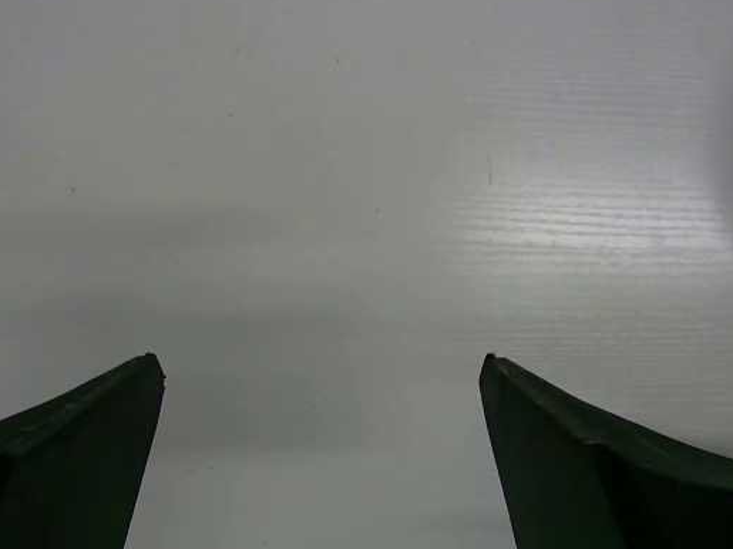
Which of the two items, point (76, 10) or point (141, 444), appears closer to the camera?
point (141, 444)

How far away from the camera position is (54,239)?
0.937 ft

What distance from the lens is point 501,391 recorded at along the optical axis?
0.428ft

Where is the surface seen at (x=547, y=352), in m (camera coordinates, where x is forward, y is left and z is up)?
(0.284, -0.091, -0.039)

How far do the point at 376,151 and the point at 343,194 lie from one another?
26 millimetres

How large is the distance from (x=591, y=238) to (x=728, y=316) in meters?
0.079

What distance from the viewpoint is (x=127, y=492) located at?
12.2 centimetres

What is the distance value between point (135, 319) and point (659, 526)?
0.270 metres

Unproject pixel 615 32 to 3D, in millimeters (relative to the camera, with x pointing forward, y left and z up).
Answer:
(275, -119, 116)

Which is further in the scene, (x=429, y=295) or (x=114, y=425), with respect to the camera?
(x=429, y=295)

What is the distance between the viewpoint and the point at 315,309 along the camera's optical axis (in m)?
0.285

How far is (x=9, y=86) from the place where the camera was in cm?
28.1

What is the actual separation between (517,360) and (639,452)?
208mm

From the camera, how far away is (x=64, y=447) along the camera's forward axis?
0.095 metres

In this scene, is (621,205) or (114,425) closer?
(114,425)

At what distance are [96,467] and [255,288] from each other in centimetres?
18.1

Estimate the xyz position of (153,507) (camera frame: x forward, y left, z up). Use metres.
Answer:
(0.292, 0.116, -0.127)

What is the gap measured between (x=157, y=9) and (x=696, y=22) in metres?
0.261

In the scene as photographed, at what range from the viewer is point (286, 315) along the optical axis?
285 mm

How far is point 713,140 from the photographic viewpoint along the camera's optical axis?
27.7 cm

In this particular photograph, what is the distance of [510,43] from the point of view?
27.6 centimetres
